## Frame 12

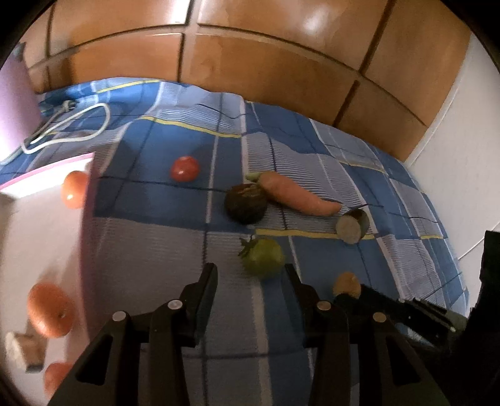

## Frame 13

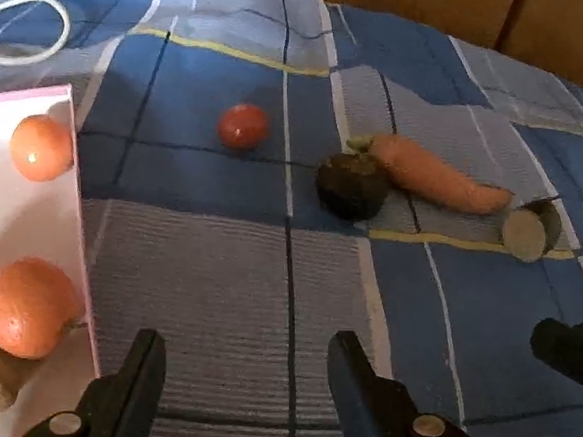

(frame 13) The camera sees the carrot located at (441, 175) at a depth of 10 inches.
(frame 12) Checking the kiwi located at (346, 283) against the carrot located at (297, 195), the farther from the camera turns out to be the carrot.
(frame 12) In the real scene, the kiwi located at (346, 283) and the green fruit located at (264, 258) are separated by 3 inches, point to point.
